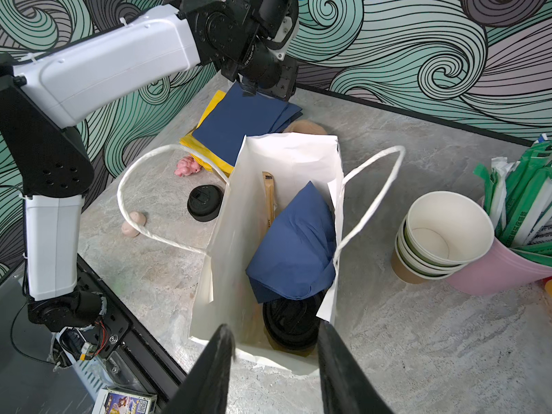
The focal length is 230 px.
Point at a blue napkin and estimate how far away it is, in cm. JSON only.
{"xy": [289, 270], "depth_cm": 25.9}
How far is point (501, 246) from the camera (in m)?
0.272
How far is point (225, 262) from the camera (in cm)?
25.3
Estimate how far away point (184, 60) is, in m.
0.296
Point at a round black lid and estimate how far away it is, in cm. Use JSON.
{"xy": [205, 200], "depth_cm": 55.4}
